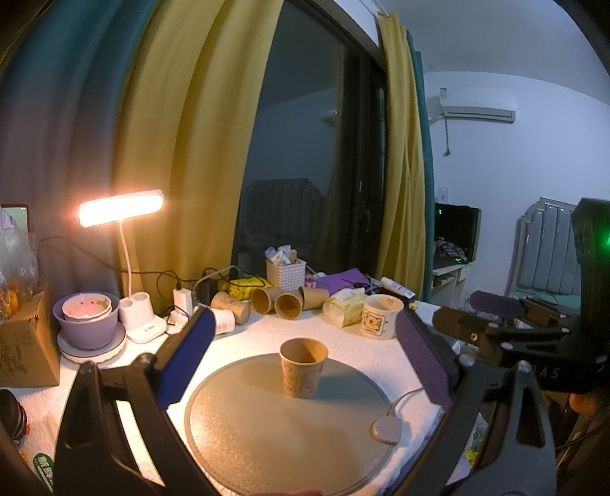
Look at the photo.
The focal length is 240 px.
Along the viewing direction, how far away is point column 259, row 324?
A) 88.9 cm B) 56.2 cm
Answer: B
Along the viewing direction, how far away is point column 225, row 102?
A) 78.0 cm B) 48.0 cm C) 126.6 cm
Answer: B
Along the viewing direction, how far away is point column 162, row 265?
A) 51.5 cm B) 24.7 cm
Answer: A
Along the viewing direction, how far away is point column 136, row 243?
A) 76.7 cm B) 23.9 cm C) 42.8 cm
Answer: C
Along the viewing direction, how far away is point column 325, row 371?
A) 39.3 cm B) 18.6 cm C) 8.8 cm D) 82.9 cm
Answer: A
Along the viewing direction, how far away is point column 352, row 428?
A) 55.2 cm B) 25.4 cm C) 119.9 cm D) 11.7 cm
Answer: B
